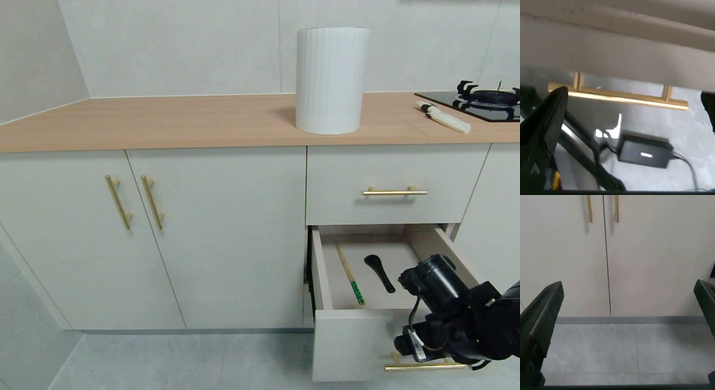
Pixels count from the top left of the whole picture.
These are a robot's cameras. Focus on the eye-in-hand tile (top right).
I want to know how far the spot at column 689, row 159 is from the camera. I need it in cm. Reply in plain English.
The depth of the spot at column 689, row 159 is 79.7 cm.
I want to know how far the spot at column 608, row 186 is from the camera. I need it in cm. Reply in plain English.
The depth of the spot at column 608, row 186 is 47.1 cm.
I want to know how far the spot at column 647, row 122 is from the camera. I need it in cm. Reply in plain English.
The depth of the spot at column 647, row 122 is 72.2 cm.
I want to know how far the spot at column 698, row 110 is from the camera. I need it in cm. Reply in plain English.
The depth of the spot at column 698, row 110 is 74.0 cm.
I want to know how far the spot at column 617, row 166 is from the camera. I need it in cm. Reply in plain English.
The depth of the spot at column 617, row 166 is 74.9 cm.
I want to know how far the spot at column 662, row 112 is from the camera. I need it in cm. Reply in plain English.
The depth of the spot at column 662, row 112 is 71.8 cm.
